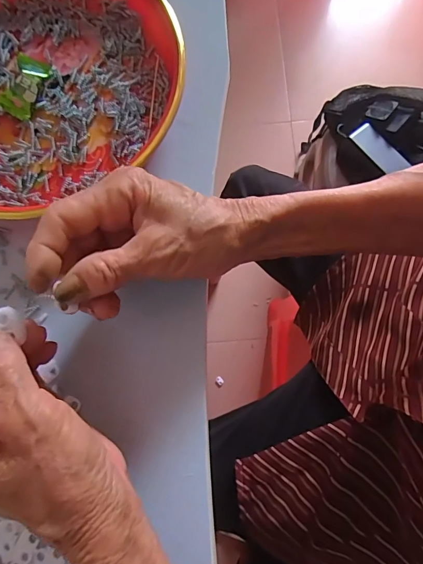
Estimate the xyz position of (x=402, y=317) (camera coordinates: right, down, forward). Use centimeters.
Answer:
(19.2, 3.6, 38.0)

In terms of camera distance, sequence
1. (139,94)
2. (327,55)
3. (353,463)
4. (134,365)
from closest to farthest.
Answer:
(134,365) → (139,94) → (353,463) → (327,55)

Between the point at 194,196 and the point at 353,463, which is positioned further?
the point at 353,463

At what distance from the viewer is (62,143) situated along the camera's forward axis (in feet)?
0.959

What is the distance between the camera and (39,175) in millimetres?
290

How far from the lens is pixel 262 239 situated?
242 millimetres

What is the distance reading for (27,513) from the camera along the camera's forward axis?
0.168 meters

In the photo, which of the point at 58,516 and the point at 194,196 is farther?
the point at 194,196

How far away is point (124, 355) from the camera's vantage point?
0.882 ft

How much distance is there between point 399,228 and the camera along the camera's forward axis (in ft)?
0.854

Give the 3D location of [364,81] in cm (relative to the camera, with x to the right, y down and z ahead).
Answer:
(62.9, -82.4, 156.6)

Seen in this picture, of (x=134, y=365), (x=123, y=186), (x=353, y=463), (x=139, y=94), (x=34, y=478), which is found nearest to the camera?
(x=34, y=478)

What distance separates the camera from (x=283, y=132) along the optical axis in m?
1.105

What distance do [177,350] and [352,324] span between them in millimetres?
223

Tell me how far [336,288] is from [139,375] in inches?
10.57

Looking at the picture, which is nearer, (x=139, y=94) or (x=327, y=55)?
(x=139, y=94)

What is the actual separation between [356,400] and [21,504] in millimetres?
304

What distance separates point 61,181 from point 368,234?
224 millimetres

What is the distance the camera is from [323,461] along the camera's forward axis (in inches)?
14.73

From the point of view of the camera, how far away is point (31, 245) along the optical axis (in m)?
0.198

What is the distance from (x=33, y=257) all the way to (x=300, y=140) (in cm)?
105.4

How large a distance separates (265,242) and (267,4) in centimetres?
138.7

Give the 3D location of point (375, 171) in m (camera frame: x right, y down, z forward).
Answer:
(0.283, -0.191, 0.656)
